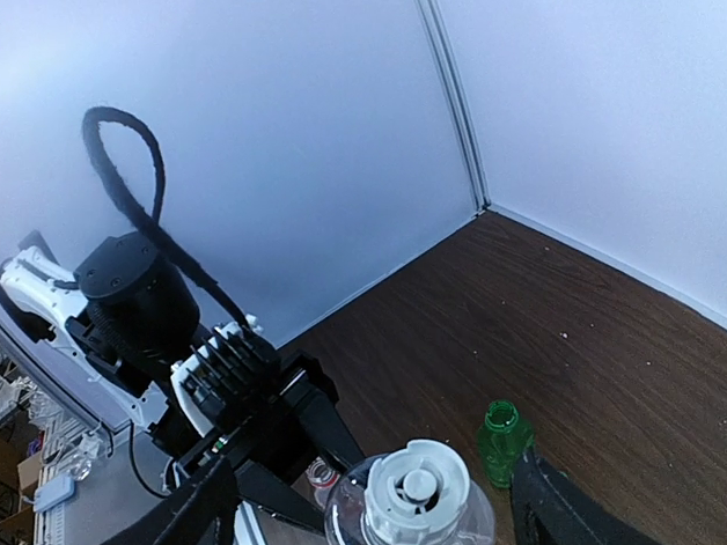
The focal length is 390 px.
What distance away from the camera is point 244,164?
2.078ft

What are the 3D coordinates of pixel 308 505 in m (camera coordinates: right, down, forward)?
(-0.026, 0.109, 0.162)

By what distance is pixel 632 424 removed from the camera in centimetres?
39.0

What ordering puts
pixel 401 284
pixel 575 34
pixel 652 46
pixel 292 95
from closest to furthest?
pixel 652 46 < pixel 575 34 < pixel 292 95 < pixel 401 284

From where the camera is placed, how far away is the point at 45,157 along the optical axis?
458 mm

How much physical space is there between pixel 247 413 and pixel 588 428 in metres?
0.435

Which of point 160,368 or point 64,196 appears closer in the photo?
point 160,368

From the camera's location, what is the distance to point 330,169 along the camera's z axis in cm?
71.3

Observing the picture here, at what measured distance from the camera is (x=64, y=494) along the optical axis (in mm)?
570

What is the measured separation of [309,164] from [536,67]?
433 mm

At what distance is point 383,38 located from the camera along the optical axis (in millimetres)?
650

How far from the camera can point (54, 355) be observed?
0.582 m

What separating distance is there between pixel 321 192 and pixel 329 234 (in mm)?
86

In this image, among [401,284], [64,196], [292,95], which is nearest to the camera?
[64,196]

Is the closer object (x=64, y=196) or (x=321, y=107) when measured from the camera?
(x=64, y=196)

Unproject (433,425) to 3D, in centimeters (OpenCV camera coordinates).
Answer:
(9.6, 21.1, 51.0)

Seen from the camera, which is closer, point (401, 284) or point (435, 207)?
point (401, 284)

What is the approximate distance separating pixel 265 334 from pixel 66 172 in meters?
0.493

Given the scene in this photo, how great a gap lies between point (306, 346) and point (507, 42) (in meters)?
0.659

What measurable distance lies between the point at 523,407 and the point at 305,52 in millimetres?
654

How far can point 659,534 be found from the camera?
0.277 meters

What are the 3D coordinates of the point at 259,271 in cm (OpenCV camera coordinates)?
(-19.4, -0.2, 72.2)

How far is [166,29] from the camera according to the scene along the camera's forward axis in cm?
47.7
